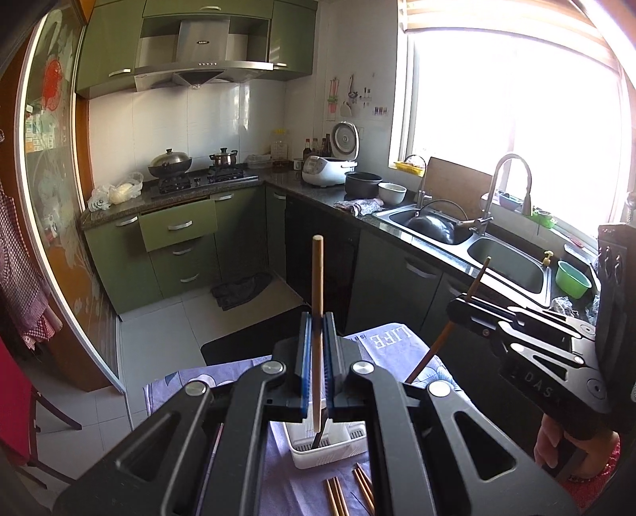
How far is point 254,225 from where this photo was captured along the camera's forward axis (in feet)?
5.59

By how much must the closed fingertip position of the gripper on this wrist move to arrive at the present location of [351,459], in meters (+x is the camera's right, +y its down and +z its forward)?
(0.060, 0.296, 0.173)

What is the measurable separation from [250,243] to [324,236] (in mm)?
743

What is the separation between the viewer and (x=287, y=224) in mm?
1505

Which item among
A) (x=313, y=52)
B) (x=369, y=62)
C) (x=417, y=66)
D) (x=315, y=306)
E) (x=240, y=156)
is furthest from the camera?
(x=240, y=156)

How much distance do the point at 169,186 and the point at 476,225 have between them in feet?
5.92

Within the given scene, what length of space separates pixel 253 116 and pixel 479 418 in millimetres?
2290

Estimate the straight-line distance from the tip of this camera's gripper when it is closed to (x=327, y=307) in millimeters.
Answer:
1323

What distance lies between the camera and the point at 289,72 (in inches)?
57.62

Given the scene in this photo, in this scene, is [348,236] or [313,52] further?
[313,52]

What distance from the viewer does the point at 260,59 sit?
1.33m

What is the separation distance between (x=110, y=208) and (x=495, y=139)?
7.532 feet

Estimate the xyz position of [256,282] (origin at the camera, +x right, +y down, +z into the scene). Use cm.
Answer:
(-46.4, 16.9, 187.4)

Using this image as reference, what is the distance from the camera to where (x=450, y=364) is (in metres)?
0.78

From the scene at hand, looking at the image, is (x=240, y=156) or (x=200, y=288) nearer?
(x=200, y=288)

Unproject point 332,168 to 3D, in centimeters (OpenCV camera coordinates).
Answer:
(10.0, -53.6, 134.1)

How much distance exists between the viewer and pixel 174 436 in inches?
1.76

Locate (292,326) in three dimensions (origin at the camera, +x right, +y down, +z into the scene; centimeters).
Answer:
(-14.5, 41.6, 151.9)

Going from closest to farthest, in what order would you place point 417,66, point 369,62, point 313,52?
point 417,66
point 369,62
point 313,52

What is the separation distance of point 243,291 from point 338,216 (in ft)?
3.40

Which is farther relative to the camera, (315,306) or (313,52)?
(313,52)

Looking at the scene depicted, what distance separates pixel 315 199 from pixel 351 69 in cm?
109.7

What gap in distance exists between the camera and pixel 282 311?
1.64 metres

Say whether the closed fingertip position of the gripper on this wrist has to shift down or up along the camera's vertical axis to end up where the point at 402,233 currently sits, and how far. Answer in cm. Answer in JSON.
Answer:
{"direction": "up", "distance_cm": 14.0}

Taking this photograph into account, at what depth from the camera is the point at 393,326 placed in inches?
23.09

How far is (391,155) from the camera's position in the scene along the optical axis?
1400 mm

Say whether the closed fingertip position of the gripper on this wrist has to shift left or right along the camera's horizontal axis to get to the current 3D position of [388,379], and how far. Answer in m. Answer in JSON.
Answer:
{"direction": "right", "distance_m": 0.025}
